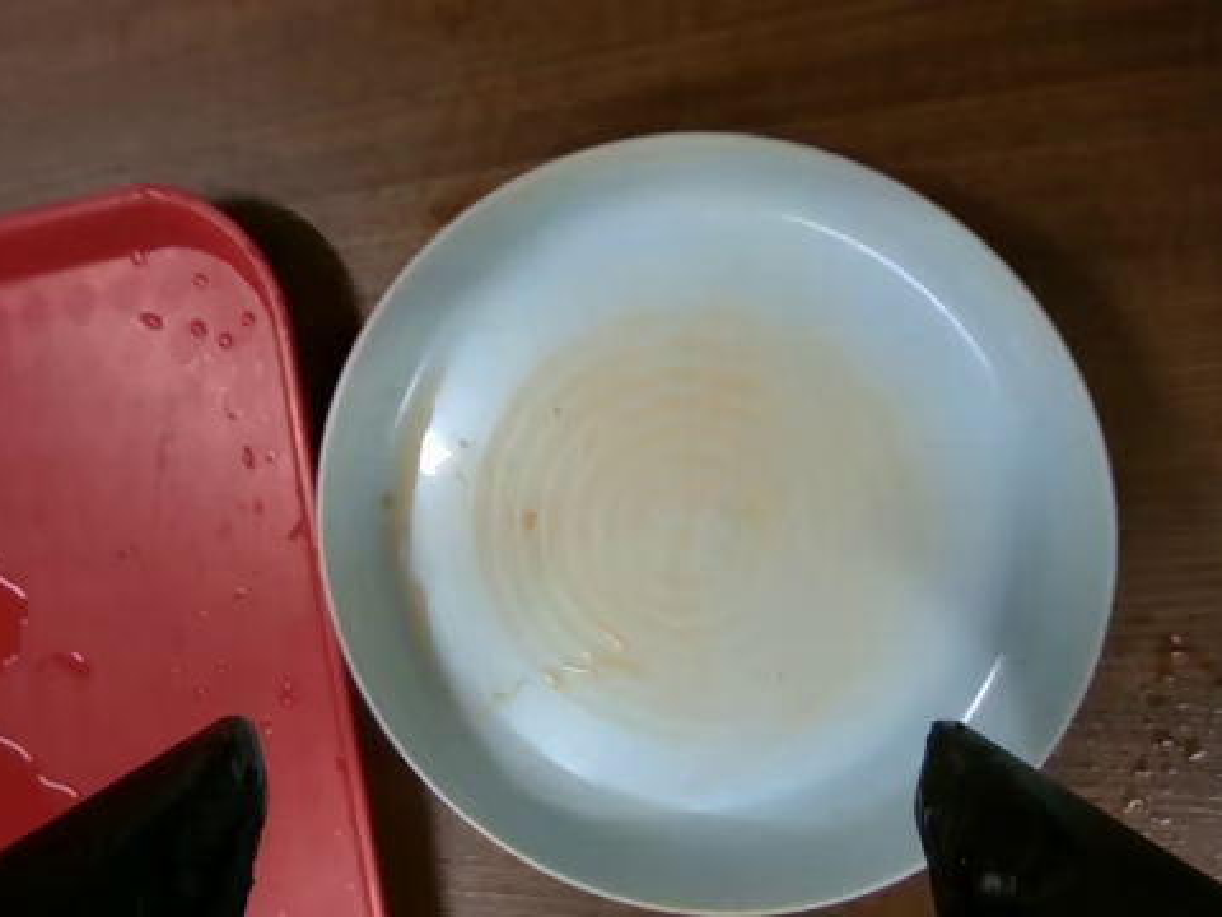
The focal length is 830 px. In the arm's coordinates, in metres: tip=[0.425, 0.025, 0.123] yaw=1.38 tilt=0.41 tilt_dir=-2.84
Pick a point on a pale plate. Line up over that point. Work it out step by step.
Pale plate: at (719, 487)
Going straight down, the gripper lands at: (687, 556)
Error right in the image: about 0.008 m
Error up in the image: about 0.019 m
Image right, in the arm's axes = (cos(yaw), sin(yaw)) = (cos(1.38), sin(1.38)) = (0.190, 0.982)
Image up, in the arm's axes = (-sin(yaw), cos(yaw)) = (-0.982, 0.190)
Move = error right * image right + error up * image up = 0.008 * (0.190, 0.982) + 0.019 * (-0.982, 0.190) = (-0.017, 0.011) m
Goal = tip + move = (0.425, 0.025) + (-0.017, 0.011) = (0.408, 0.036) m
Length of the move = sqrt((-0.017)^2 + 0.011^2) = 0.02025 m
Lined up before moving (within 0.02 m)? 0.02025 >= 0.02, so no
